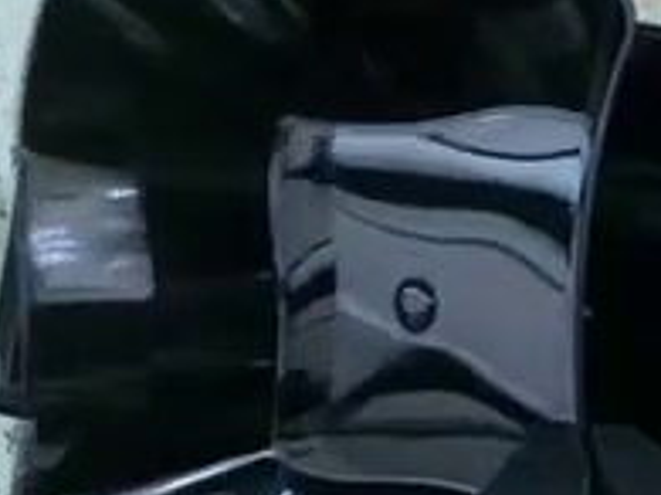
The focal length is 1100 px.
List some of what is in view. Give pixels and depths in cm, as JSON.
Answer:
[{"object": "large wavy black plate", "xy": [303, 276], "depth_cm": 15.2}]

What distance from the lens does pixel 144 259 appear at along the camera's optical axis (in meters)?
0.161

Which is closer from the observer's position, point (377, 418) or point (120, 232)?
point (377, 418)

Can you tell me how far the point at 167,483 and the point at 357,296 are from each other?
0.037 m

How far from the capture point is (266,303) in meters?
0.157

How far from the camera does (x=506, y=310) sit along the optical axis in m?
0.133

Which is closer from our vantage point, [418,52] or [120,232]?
[418,52]

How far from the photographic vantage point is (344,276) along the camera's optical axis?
14.7 cm

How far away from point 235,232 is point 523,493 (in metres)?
0.081

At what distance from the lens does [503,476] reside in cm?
8.9

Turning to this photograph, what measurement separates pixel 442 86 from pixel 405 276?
25 millimetres

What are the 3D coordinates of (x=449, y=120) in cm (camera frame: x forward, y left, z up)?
(13.9, -1.5, 1.6)

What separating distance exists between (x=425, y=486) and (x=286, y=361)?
0.095 ft

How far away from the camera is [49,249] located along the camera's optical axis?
16.4cm

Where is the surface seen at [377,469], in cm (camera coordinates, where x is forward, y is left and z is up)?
(14.0, -0.6, -2.8)

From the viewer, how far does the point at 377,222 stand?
0.472ft

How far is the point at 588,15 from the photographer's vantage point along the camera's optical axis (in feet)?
0.412
